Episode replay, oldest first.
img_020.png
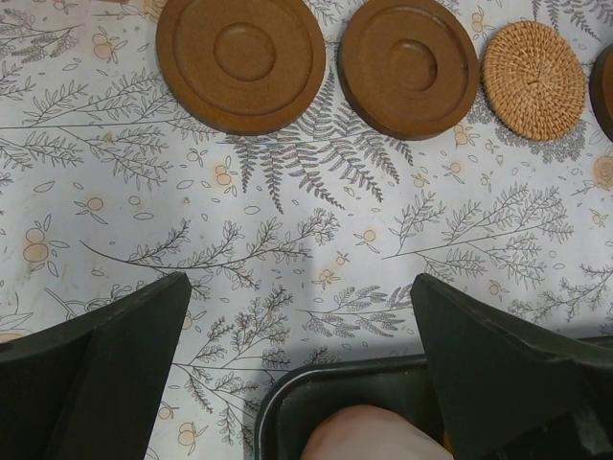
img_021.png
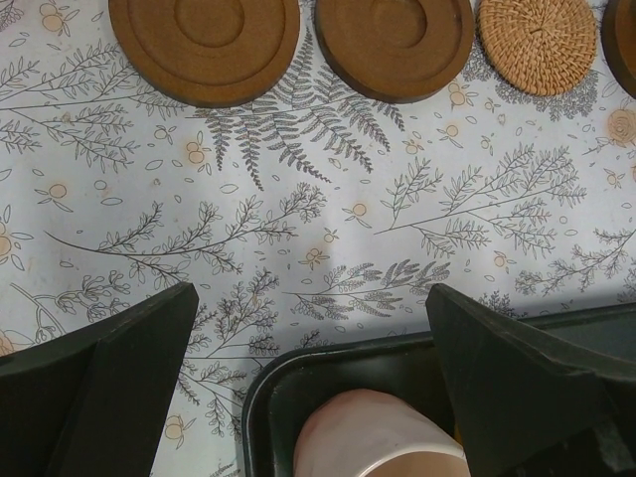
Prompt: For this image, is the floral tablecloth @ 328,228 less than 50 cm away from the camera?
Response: Yes

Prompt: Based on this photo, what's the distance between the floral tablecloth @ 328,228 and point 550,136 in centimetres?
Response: Around 18.2 cm

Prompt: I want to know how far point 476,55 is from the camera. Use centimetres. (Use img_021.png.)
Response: Around 27.2 cm

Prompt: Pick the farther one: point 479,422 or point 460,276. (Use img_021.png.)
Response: Point 460,276

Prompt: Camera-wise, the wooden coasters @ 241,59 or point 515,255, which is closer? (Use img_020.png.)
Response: The wooden coasters @ 241,59

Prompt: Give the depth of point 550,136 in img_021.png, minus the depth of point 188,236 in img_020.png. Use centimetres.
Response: 4.8 cm

